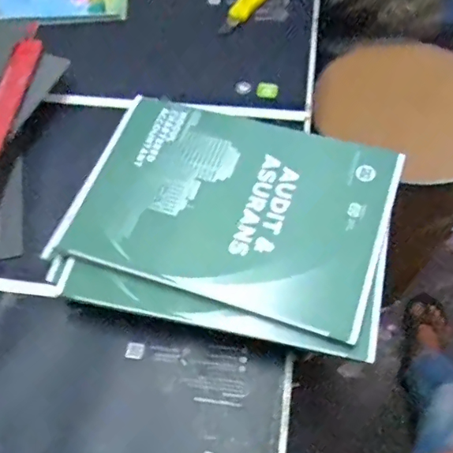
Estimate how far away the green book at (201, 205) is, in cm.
51.0
